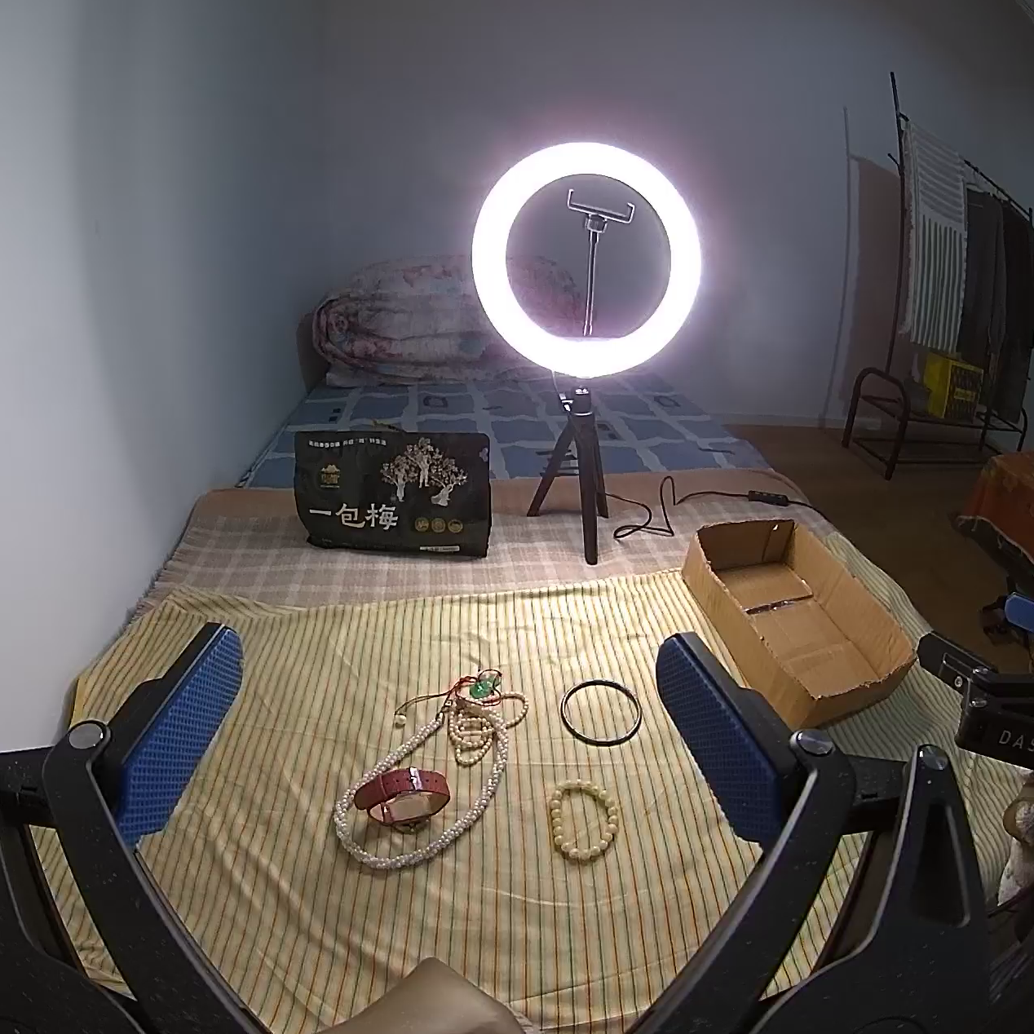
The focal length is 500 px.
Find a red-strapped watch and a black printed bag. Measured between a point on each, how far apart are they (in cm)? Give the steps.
Red-strapped watch: pixel (412, 793), depth ~ 28.6 cm
Black printed bag: pixel (381, 491), depth ~ 59.4 cm
Difference in the image plane ~ 20.3 cm
Depth difference = 59.4 - 28.6 = 30.8 cm
Straight-line distance = sqrt(difference in the image plane**2 + depth difference**2) = sqrt(20.3**2 + 30.8**2) = 36.9 cm
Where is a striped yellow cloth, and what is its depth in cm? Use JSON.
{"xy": [240, 844], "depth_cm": 27.8}
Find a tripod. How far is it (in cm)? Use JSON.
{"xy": [580, 431], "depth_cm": 57.7}
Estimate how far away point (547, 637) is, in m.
0.475
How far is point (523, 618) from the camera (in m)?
0.501
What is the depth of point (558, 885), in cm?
25.3
